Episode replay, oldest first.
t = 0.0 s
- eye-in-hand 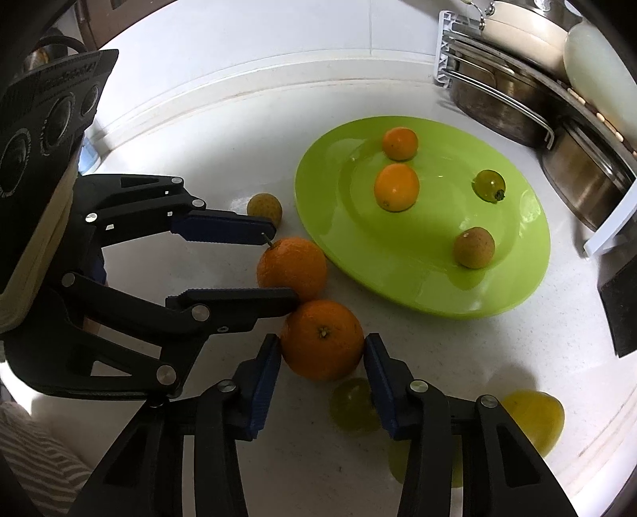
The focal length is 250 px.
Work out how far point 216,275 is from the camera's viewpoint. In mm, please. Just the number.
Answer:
166
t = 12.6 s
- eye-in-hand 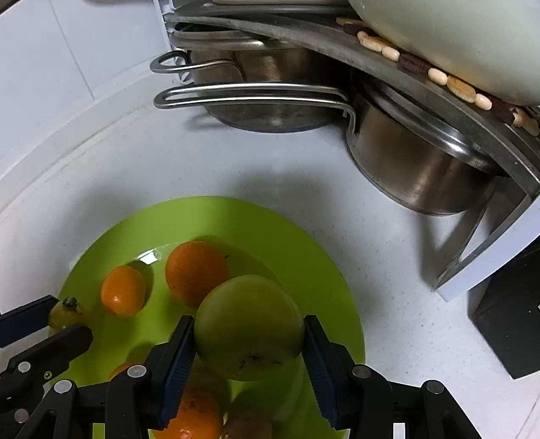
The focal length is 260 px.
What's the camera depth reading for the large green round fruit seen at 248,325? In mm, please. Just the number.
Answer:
91
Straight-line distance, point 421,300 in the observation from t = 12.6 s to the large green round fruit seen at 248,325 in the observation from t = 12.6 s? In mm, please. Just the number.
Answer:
142
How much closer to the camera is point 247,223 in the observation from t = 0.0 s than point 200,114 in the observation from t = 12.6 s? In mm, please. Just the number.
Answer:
169
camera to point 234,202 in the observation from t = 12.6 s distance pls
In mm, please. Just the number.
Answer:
189
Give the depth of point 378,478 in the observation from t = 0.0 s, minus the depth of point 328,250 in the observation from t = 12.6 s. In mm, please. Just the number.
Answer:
-92
